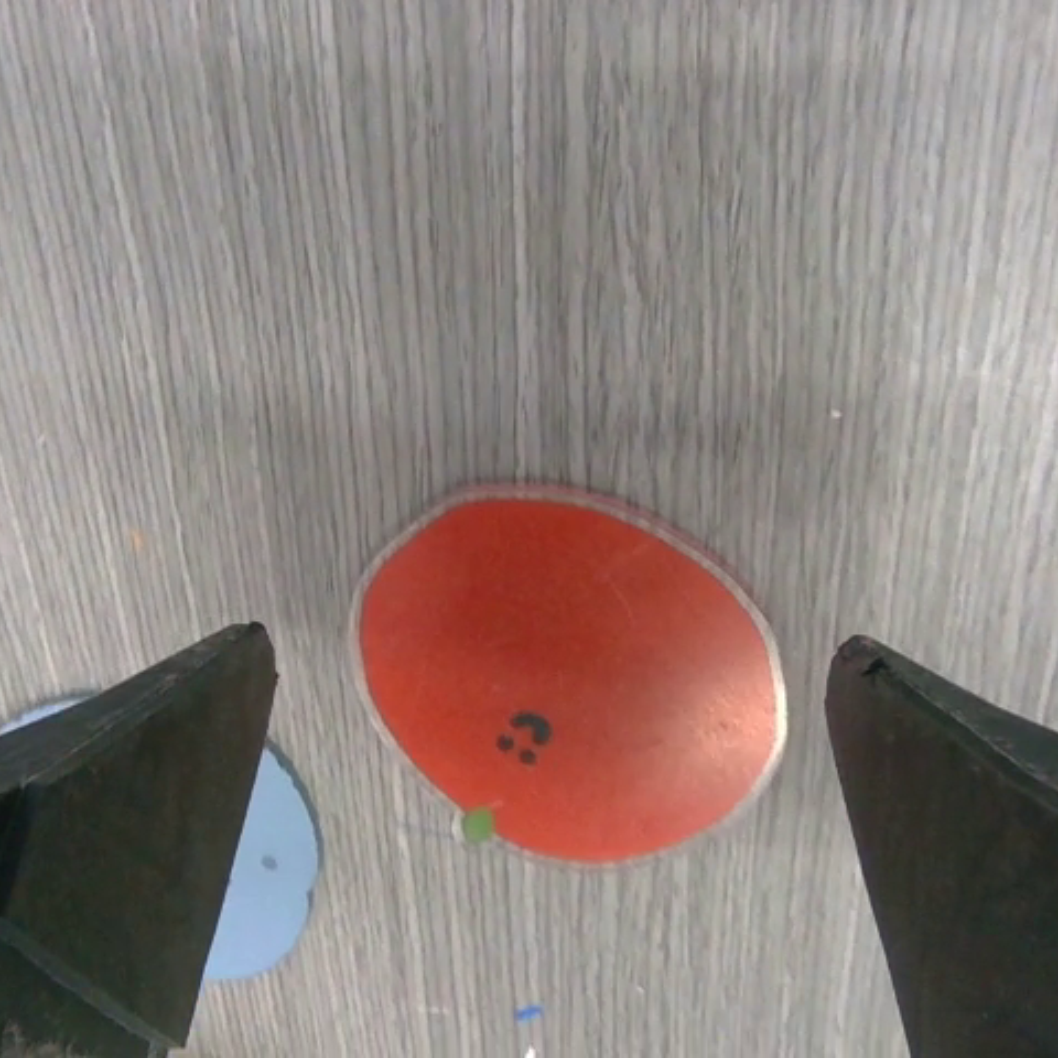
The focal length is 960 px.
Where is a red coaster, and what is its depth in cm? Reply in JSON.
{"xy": [571, 673], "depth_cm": 18.7}
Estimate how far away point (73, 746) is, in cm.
9.6
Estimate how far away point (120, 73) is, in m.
0.156
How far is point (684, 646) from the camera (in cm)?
18.2
